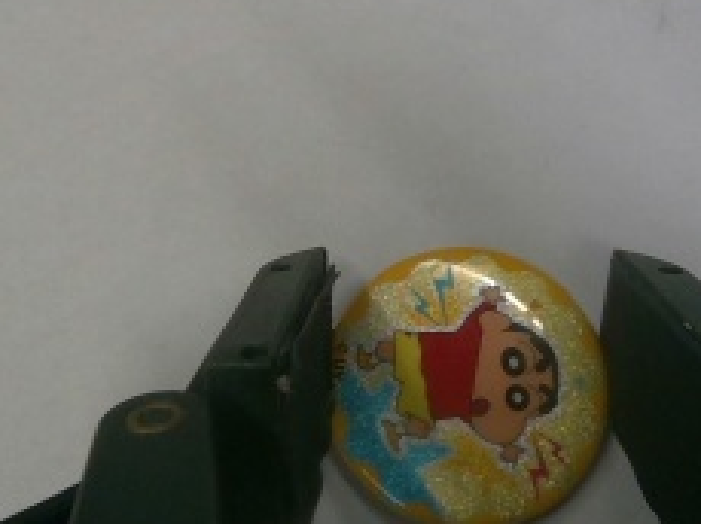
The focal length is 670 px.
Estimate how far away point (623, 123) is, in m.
0.129
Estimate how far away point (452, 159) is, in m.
0.125
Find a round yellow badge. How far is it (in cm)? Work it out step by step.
Position in the image: (467, 391)
Opposite edges: (336, 389), (601, 389)
Span in the image = 601 - 336 = 265 px
Real span: about 3.5 cm
Distance from the camera = focal length * real span / span in the image = 670 * 3.5 / 265 = 8.8 cm
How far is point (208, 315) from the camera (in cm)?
11.2
